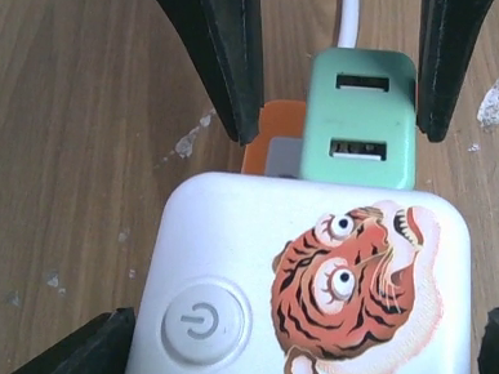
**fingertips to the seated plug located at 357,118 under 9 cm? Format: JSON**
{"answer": true}

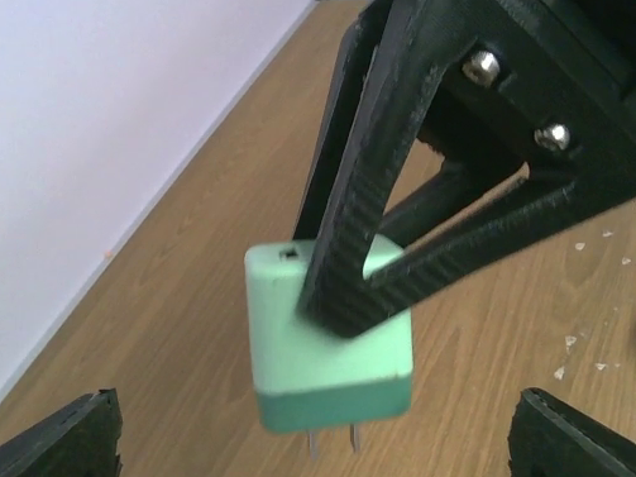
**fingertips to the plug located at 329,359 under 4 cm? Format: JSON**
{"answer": true}

